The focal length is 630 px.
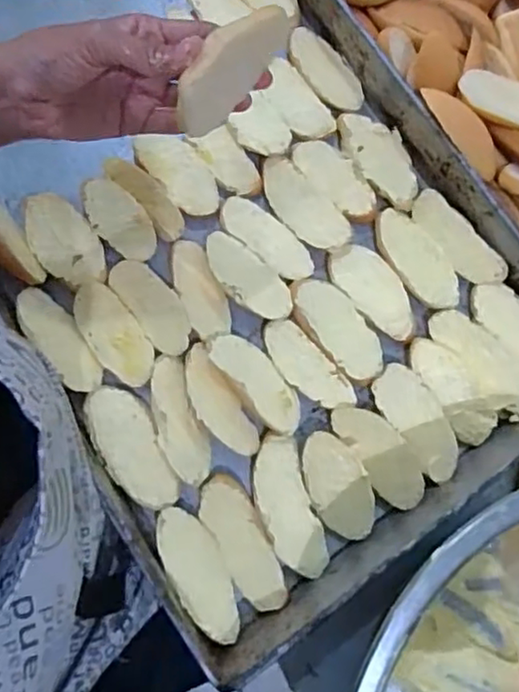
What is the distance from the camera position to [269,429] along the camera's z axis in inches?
19.18

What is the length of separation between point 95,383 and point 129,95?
216 millimetres

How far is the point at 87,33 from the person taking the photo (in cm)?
31.3

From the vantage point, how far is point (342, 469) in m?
0.49

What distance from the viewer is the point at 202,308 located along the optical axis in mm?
494

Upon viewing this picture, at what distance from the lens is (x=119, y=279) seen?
48.8 cm

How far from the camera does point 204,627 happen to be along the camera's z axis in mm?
457

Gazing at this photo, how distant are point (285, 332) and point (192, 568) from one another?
0.18 m

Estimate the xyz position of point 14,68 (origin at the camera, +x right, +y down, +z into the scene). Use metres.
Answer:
(-0.135, -0.153, 0.322)

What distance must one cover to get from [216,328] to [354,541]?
7.46 inches

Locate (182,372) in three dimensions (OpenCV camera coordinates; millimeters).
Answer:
(-59, 17, 487)

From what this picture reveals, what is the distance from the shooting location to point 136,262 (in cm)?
48.4

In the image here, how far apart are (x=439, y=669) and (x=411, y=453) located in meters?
0.15

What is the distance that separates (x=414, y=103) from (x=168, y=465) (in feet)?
1.11

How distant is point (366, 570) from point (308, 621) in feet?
0.16

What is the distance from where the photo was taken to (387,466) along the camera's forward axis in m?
0.49

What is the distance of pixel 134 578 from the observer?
485 mm

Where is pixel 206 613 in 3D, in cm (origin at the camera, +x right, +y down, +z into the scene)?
(-3.7, 17.8, 46.1)
